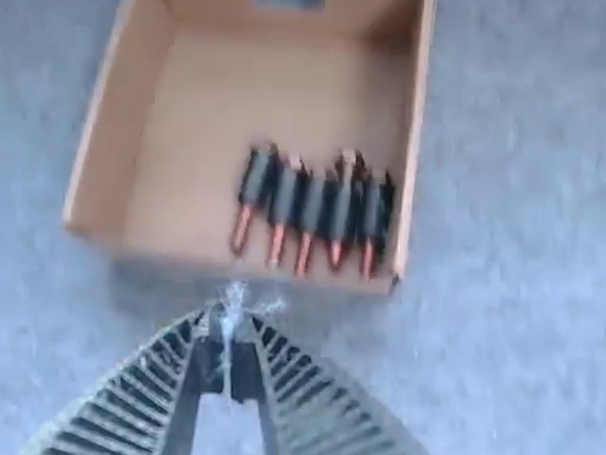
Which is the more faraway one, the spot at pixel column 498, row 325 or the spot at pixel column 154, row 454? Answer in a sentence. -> My answer is the spot at pixel column 498, row 325.
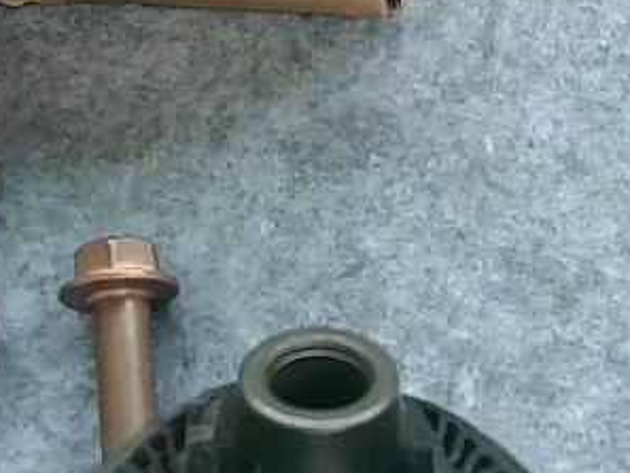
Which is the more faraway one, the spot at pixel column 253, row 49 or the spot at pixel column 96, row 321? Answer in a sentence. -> My answer is the spot at pixel column 253, row 49.
